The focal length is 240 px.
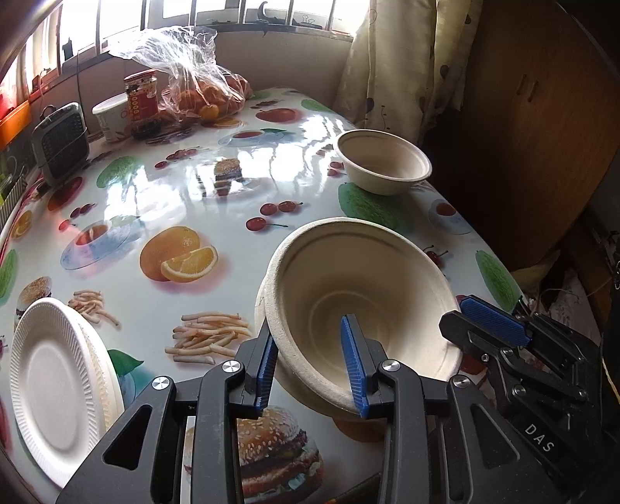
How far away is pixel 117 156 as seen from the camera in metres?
0.288

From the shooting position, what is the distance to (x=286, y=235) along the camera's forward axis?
0.230m

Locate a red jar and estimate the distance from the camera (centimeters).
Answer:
(142, 103), 27.5 centimeters

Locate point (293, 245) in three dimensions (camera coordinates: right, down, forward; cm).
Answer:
(-0.8, -0.8, 13.8)

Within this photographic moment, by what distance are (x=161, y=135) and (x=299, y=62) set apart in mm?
491

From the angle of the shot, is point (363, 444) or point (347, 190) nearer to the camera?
point (363, 444)

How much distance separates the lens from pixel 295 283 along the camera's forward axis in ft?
0.472

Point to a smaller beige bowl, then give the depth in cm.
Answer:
(382, 161), 31.9 cm

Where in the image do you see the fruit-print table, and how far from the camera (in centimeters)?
(174,182), 25.8 centimeters

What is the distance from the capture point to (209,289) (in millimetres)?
183

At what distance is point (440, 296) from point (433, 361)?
0.047 metres

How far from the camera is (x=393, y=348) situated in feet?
0.519

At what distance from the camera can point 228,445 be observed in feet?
0.149

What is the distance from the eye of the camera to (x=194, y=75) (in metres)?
0.323

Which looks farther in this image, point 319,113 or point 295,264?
point 319,113

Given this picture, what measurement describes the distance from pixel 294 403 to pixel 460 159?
40.35 inches

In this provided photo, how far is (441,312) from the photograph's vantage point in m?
0.143

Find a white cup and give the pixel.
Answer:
[110, 118]

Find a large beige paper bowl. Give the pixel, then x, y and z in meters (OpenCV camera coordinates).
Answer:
(364, 294), at (0.043, 0.026, 0.177)

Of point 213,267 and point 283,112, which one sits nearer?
point 213,267

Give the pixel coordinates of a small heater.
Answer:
(64, 143)

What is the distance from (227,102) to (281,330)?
453mm

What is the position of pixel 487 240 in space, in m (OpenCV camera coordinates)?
(0.724, -0.081, 0.766)
